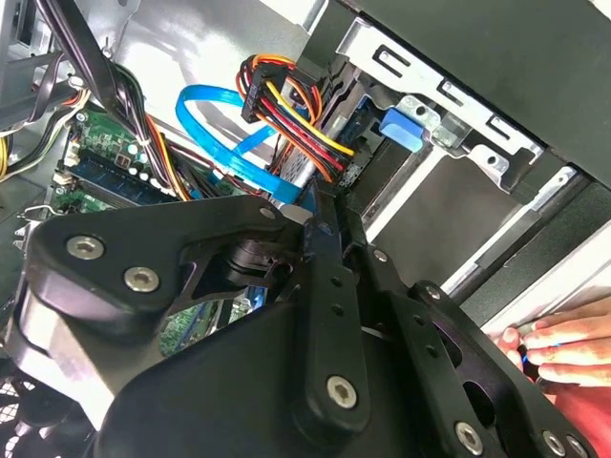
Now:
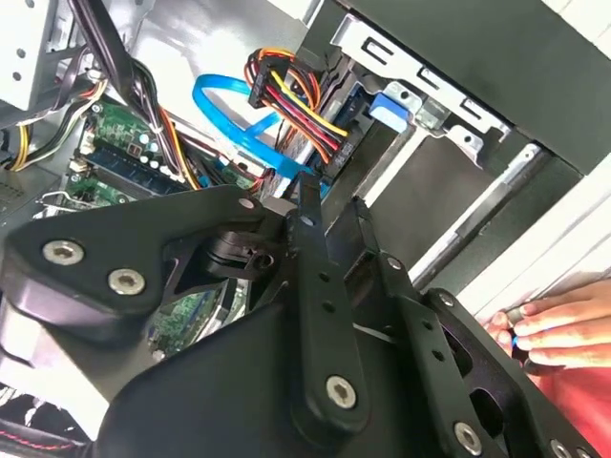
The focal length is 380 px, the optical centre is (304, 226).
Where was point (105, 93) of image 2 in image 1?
[90, 100]
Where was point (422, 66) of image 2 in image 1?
[443, 79]
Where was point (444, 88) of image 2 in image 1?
[468, 104]
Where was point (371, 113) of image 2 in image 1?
[382, 130]
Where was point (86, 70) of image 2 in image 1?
[68, 76]
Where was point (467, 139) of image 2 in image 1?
[491, 160]
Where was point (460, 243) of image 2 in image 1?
[481, 275]
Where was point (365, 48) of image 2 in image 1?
[376, 57]
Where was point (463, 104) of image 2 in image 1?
[489, 122]
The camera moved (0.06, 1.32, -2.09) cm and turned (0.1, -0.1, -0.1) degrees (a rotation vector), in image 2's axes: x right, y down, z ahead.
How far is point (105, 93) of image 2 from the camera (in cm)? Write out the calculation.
Match in image 1: (90, 100)
Lens distortion: small
Corrected for the turn = (90, 100) rotated by (-0.1, 0.1, 0.1) degrees = (91, 100)
Parallax in x = 91 - 105 = -14 px
Pixels from centre = 91 - 304 = -213 px
Depth = (focal length * move right - pixels from centre * move ahead) / parallax = (380 * 0.06 - (-213) * (-2.09)) / (-14) = (22.8 - 445.17) / (-14) = -422.37 / (-14) = 30.2 cm
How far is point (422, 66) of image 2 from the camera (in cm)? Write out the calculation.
Match in image 1: (443, 79)
Lens distortion: small
Corrected for the turn = (443, 79) rotated by (-0.1, 0.1, 0.1) degrees = (444, 80)
Parallax in x = 444 - 422 = 22 px
Pixels from centre = 444 - 304 = 140 px
Depth = (focal length * move right - pixels from centre * move ahead) / parallax = (380 * 0.06 - 140 * (-2.09)) / 22 = (22.8 - (-292.6)) / 22 = 315.4 / 22 = 14.3 cm
